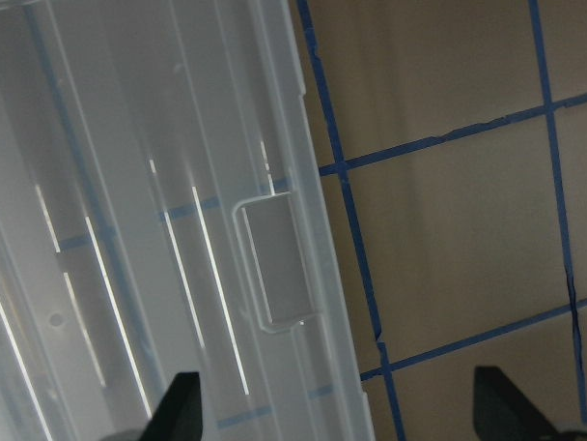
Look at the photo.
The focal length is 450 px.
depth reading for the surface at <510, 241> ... 51 centimetres
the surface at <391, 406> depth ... 52 centimetres
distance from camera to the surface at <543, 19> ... 46 centimetres
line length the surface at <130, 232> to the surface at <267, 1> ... 26 centimetres
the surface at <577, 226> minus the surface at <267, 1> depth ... 9 centimetres
